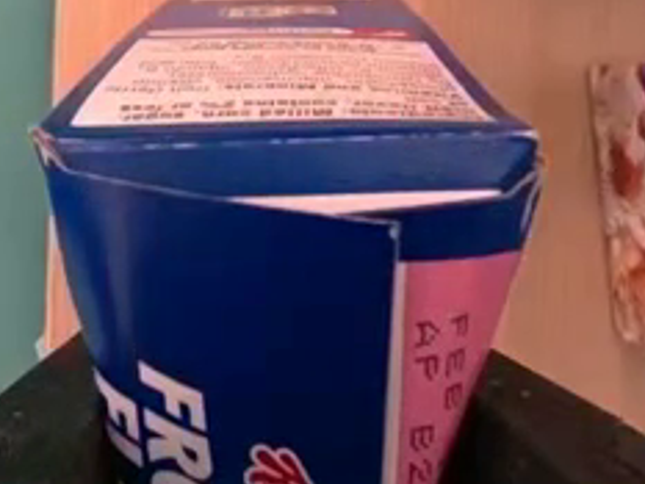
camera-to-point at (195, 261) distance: 2.5 inches
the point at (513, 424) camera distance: 3.1 inches
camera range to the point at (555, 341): 9.4 inches
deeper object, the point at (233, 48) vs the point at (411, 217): the point at (233, 48)
